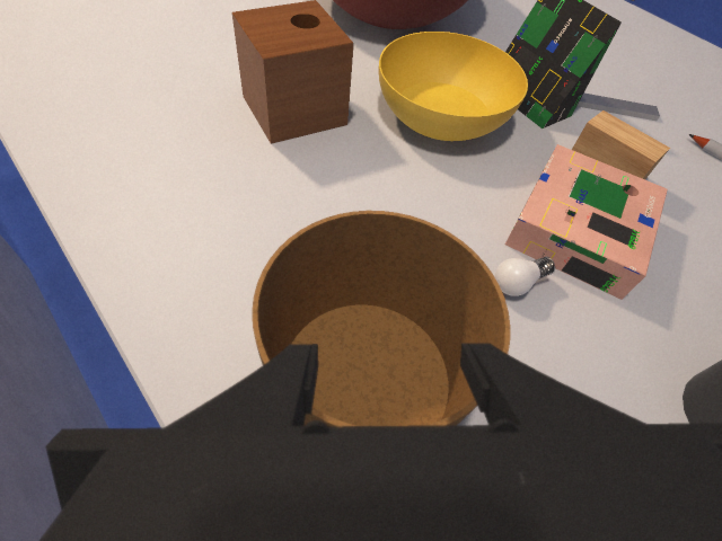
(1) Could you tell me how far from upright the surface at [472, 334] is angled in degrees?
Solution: 4
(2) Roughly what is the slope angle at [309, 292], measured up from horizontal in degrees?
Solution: 85
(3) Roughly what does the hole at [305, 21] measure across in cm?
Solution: 2.1
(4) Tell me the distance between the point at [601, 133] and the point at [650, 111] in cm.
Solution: 11.6
